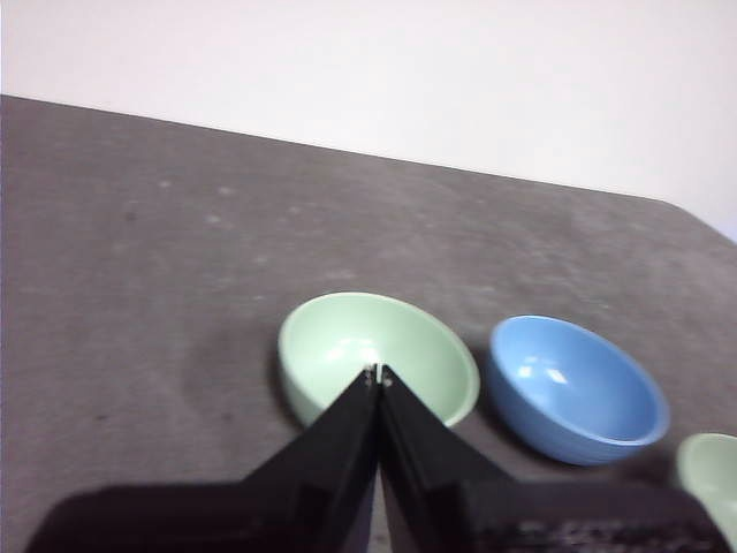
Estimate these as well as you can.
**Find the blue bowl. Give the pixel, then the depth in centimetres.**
(x=578, y=386), 45.7cm

